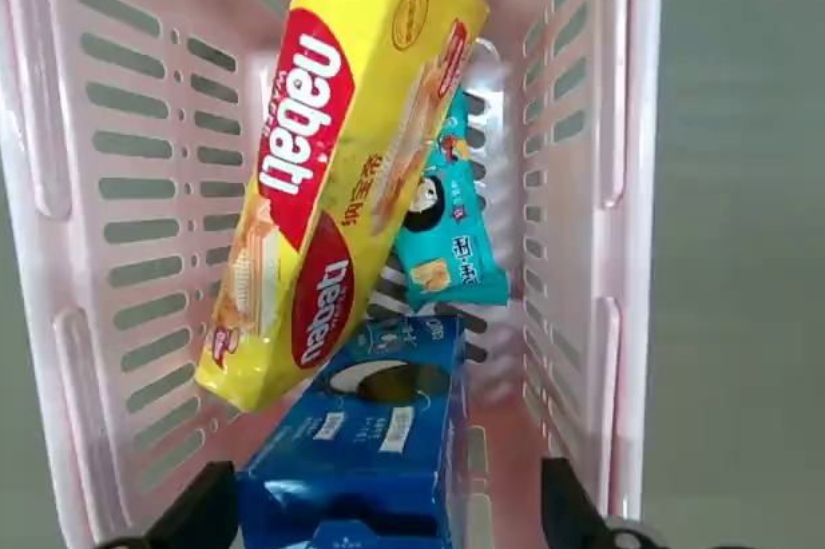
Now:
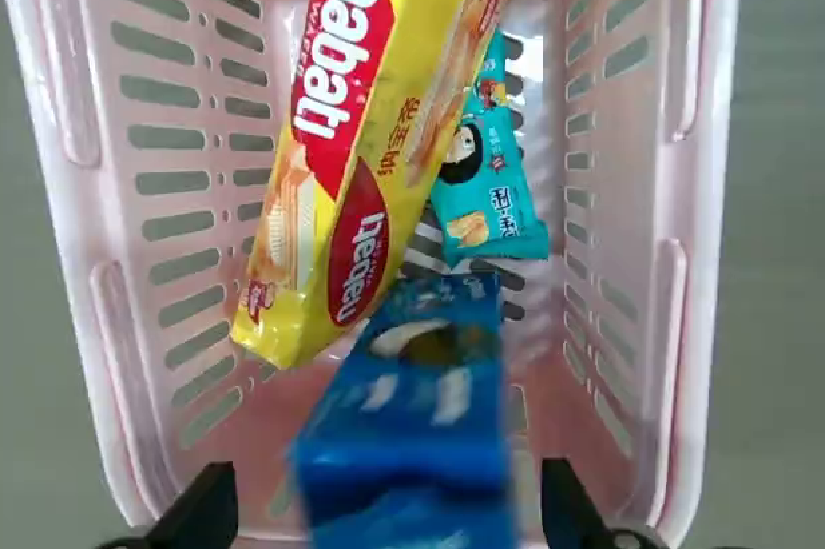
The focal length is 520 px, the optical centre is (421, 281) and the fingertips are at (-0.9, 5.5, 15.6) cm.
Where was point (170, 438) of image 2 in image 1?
[127, 479]
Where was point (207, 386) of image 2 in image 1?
[169, 429]
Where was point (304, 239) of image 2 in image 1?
[268, 287]
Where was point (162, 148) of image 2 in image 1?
[132, 199]
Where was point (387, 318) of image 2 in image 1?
[348, 356]
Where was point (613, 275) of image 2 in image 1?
[561, 325]
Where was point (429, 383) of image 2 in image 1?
[381, 416]
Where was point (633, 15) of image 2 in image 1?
[574, 90]
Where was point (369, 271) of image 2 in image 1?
[334, 316]
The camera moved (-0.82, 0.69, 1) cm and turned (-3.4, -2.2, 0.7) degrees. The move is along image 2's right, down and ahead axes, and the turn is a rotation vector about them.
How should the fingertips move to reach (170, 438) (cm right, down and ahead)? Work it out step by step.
Same point in image 1: (127, 479)
Lens distortion: small
With the camera's turn undone = (127, 479) rotated by (3.4, 2.2, -0.7) degrees = (161, 444)
Disparity in x = 161 - 170 = -9 px, too small to triangulate
Depth by eye ≈ 19.7 cm
Right of the camera = (x - centre x) * depth / focal length = (170 - 421) * 19.7 / 520 = -9.5 cm
Down from the camera = (y - centre y) * depth / focal length = (438 - 281) * 19.7 / 520 = 5.9 cm
Offset = (right, down, depth) - fingertips = (-9.5, 5.9, 19.7) - (-0.9, 5.5, 15.6) = (-8.6, 0.4, 4.1) cm
Between the fingers? no
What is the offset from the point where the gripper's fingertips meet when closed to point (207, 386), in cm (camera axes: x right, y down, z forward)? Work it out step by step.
Same point in image 1: (169, 429)
Lens distortion: small
With the camera's turn undone = (169, 429) rotated by (3.4, 2.2, -0.7) degrees = (198, 397)
Disparity in y = 397 - 386 = 11 px
Pixels from centre = 397 - 281 = 116 px
Depth = (focal length * move down - pixels from centre * move ahead) / disparity = (520 * 0.69 - 116 * 1) / 11 = (358.8 - 116) / 11 = 242.8 / 11 = 22.1 cm
Right of the camera = (x - centre x) * depth / focal length = (207 - 421) * 22.1 / 520 = -9.1 cm
Down from the camera = (y - centre y) * depth / focal length = (386 - 281) * 22.1 / 520 = 4.5 cm
Offset = (right, down, depth) - fingertips = (-9.1, 4.5, 22.1) - (-0.9, 5.5, 15.6) = (-8.2, -1.0, 6.5) cm
Between the fingers? no
